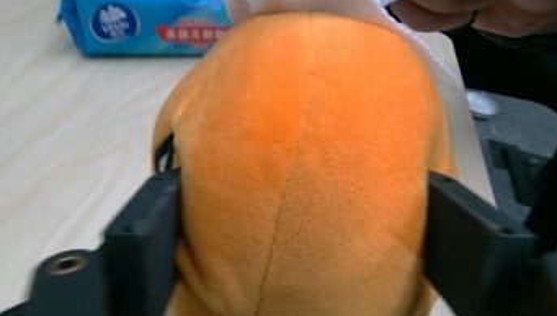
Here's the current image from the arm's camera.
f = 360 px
Estimate the distance from the camera to the plush at (x=304, y=174). In centimetres, please. Return JSON. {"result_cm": 7.1}
How far from the camera would you say the point at (x=285, y=223) is (centimetres)? Return JSON. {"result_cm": 6.9}
Estimate the distance from the camera to the point at (x=275, y=234). In centimetres, please. Return JSON. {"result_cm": 6.9}
how far between the plush at (x=304, y=174) and the point at (x=441, y=27)
In centimetres, please. Return JSON. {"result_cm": 17.6}
Given the point at (x=441, y=27) and the point at (x=317, y=141), return the one farther from the camera. Return JSON. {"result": "point at (x=441, y=27)"}
What's the range from the camera to the point at (x=350, y=115) (centimetres)? Return JSON. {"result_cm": 7.7}
From the camera, how far is the point at (x=503, y=99) (centimetres)? Return JSON. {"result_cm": 167.1}
How far away from the viewer does the point at (x=22, y=67) sit (centimetres)? Return JSON. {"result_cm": 26.6}
